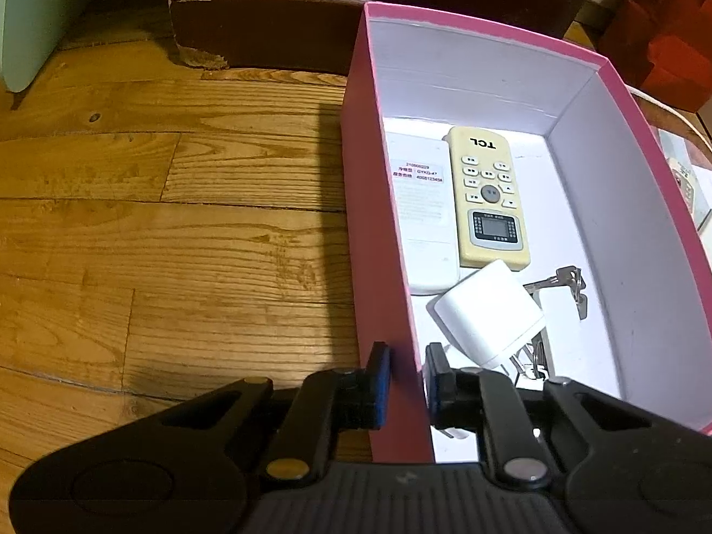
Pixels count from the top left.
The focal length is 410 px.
Input: If each object's y is its pixel distance from the top edge of the image, which is farther from zero, the white plug adapter or the cream remote at pixel (489,196)?
Output: The white plug adapter.
Input: If this photo were mirrored side-to-side, on which side of centre would the white plug adapter be: right or left?
Output: Left.
Input: If only the right half of the picture were kept, would the white plug adapter be cropped out?
Output: No.
